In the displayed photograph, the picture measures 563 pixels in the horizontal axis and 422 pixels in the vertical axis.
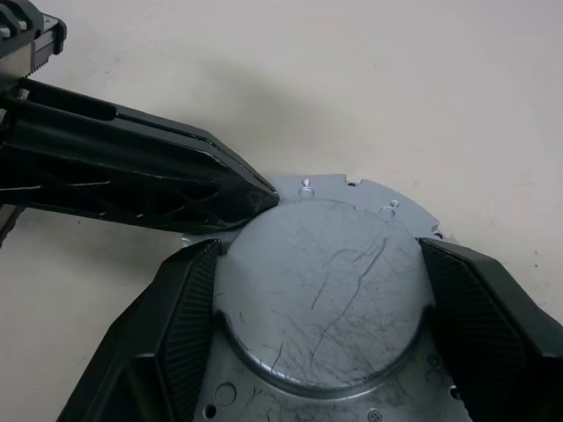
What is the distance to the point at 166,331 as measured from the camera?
6.0 centimetres

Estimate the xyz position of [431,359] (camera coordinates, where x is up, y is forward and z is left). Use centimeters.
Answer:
(-3.5, 8.1, -3.6)

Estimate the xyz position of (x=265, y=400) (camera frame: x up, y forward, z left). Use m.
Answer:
(-0.041, 0.076, 0.003)

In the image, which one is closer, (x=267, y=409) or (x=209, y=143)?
(x=267, y=409)

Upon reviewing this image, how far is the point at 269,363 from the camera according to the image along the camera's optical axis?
7.7cm

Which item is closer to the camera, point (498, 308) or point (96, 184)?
point (498, 308)

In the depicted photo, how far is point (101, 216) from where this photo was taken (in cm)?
9.1

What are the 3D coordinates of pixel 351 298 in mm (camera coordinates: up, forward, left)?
(-22, 87, -18)

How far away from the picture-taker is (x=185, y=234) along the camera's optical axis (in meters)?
0.109

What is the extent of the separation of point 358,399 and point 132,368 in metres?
0.048

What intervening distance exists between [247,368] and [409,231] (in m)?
0.061

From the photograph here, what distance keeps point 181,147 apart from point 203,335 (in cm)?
4.6

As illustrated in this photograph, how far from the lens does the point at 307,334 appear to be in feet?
0.267

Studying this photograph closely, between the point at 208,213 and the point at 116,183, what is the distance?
0.026 m

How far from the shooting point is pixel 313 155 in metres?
0.162

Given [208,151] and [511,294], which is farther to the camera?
[208,151]

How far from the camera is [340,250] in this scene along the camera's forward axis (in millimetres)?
95

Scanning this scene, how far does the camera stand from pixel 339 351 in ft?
0.259

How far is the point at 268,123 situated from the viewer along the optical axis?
0.566ft

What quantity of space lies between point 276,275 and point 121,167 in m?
0.047
